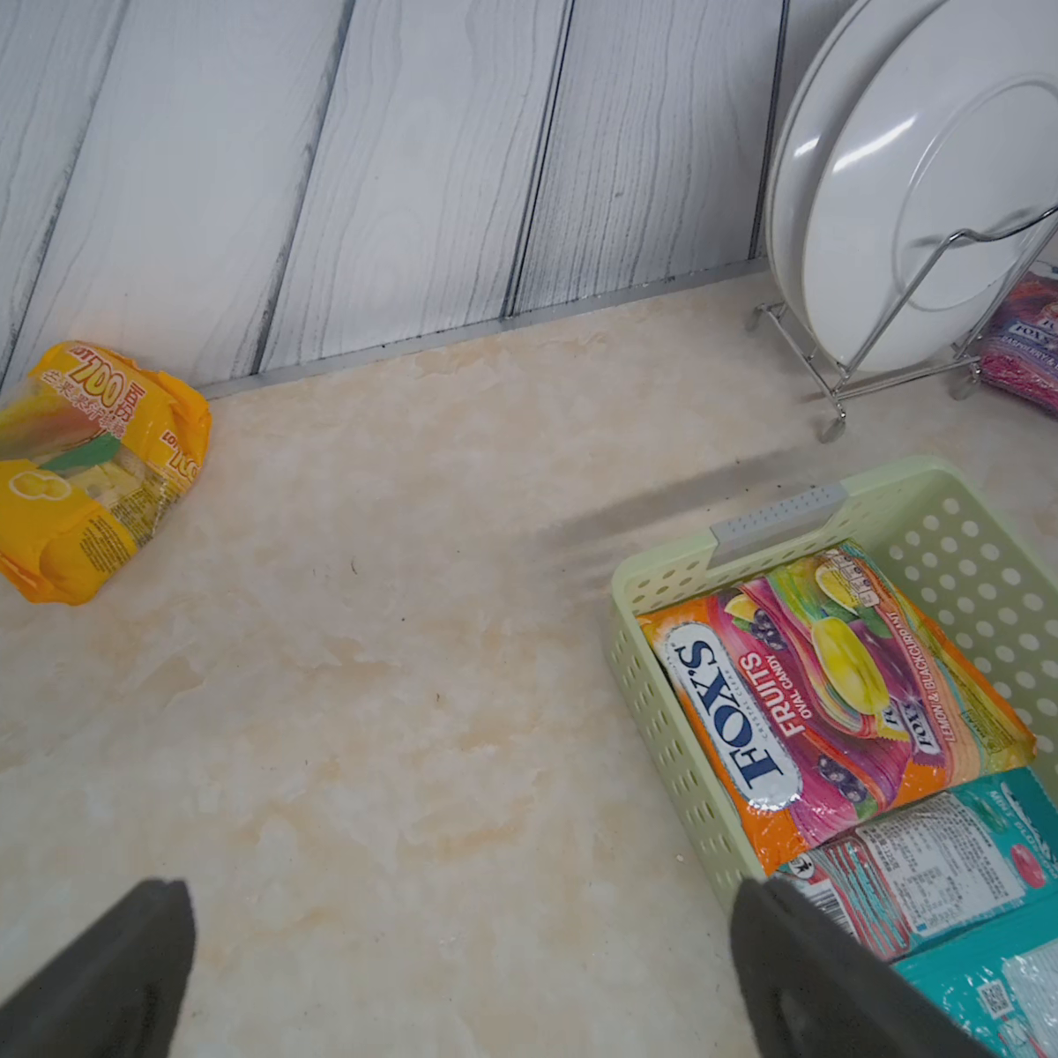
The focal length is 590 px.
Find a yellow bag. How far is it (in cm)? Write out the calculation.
Pixel: (55, 482)
Endpoints: (3, 394), (148, 539)
Apparent span = sqrt((148 - 3)^2 + (539 - 394)^2) = 205 px
Physical span ≈ 14.3 cm
Distance = focal length * physical span / apparent span = 590 * 14.3 / 205 = 41.2 cm
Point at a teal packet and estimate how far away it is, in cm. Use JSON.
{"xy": [949, 861], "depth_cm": 28.3}
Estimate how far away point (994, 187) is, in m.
0.345
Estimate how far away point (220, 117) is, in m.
0.367
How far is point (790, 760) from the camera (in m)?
0.292
